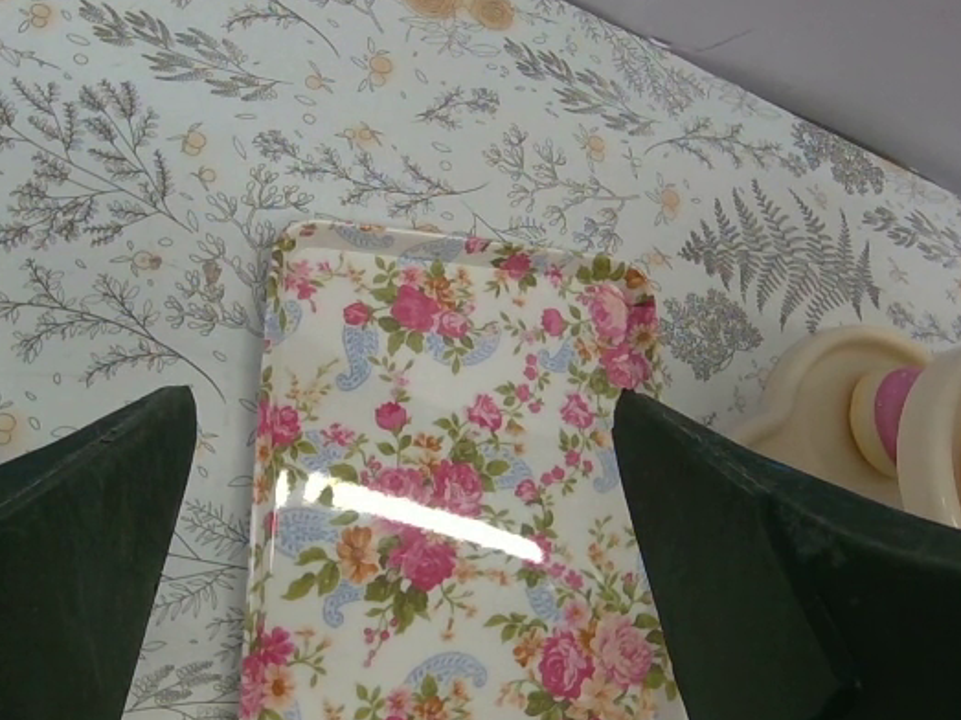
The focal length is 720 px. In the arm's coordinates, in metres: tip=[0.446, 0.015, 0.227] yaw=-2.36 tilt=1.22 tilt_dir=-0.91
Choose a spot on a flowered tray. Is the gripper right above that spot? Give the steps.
Flowered tray: at (449, 597)
Where the gripper would land: (274, 492)
Gap right in the image ≈ 0.085 m
Gap up in the image ≈ -0.046 m
Image right, in the arm's axes = (cos(yaw), sin(yaw)) = (cos(-2.36), sin(-2.36)) = (-0.710, -0.704)
Image up, in the arm's axes = (-sin(yaw), cos(yaw)) = (0.704, -0.710)
Move = gap right × image right + gap up × image up = 0.085 × (-0.710, -0.704) + (-0.046) × (0.704, -0.710) = (-0.093, -0.027) m
Goal = tip + move = (0.446, 0.015) + (-0.093, -0.027) = (0.353, -0.012) m
Length of the move = √((-0.093)² + (-0.027)²) = 0.097 m
Lined up (within 0.02 m)? 0.097 ≥ 0.02, so no
